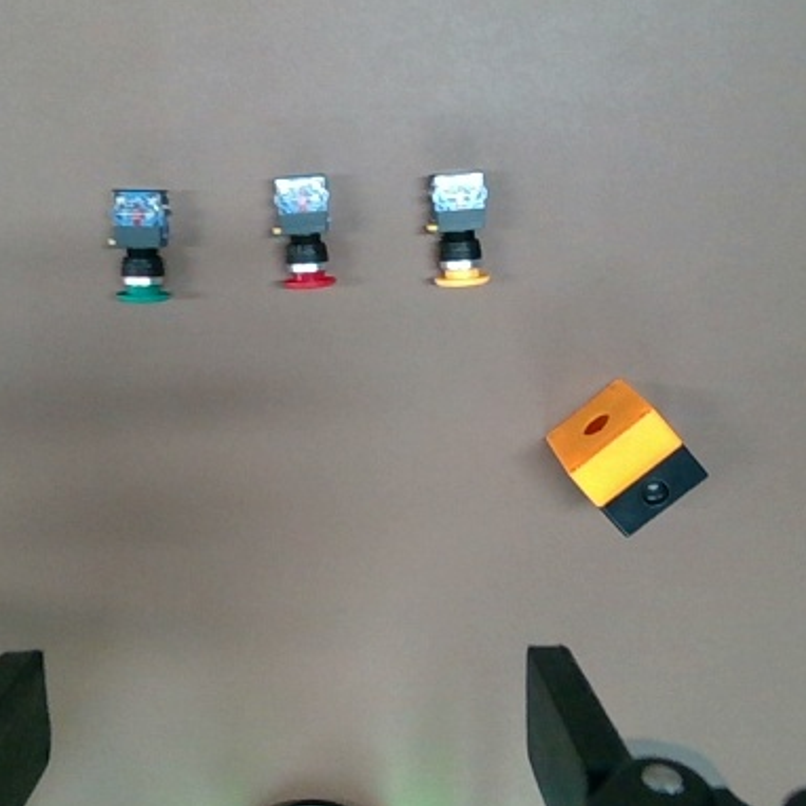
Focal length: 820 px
| fingertip plane to the green-capped button at pixel [142, 245] | 15.9 in. |
| tool-frame planar end effector move to the green-capped button at pixel [142, 245] | 4.7 in left / 3.8 in up. |
| claw tip to the orange box at pixel [623, 454] distance | 17.0 in. |
